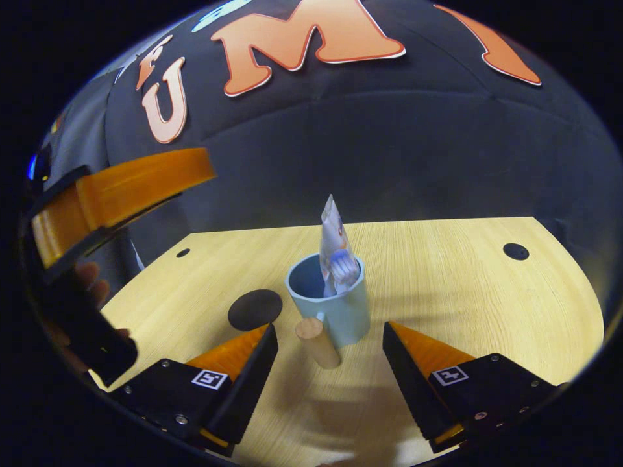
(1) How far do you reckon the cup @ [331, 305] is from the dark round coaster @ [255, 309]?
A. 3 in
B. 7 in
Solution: B
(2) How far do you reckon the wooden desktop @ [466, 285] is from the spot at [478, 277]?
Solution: 1 in
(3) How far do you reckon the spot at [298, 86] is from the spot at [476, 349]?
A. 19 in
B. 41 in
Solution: A
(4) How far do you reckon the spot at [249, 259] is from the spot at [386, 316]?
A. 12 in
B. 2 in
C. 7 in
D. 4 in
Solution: A
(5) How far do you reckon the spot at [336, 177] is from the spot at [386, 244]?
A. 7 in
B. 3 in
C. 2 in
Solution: A
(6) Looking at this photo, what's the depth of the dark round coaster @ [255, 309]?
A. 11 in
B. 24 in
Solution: A
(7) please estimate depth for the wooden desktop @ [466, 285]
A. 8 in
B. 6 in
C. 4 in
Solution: A
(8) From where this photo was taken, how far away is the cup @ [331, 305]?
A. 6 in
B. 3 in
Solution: A
